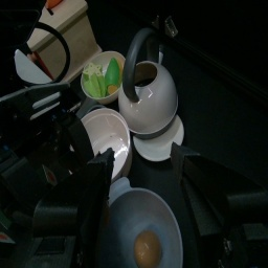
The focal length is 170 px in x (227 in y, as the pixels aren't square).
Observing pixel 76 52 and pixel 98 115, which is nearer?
pixel 98 115

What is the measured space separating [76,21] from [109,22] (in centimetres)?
20.7

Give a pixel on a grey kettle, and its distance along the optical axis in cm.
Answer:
(146, 89), 30.9 cm

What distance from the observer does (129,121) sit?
335 millimetres

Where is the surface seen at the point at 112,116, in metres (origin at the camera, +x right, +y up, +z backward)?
(-0.044, 0.027, -0.338)

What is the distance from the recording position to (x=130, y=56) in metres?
0.274

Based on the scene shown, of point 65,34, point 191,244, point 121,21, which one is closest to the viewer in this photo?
point 191,244

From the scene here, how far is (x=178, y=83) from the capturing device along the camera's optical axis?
0.406 m

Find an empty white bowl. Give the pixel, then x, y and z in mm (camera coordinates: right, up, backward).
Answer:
[105, 134], at (-64, 0, -370)

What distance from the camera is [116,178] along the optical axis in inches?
10.96

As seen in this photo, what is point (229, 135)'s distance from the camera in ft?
1.055

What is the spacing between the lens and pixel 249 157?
29.6 centimetres

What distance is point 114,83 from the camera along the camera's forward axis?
39.8 cm

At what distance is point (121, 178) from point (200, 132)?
0.591 ft

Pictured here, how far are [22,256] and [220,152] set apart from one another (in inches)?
15.91

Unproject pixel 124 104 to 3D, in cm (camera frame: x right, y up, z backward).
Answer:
(-2.0, 4.6, -33.3)

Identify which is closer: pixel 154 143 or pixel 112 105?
pixel 154 143

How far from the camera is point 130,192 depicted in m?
0.264

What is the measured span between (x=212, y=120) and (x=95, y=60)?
321 millimetres
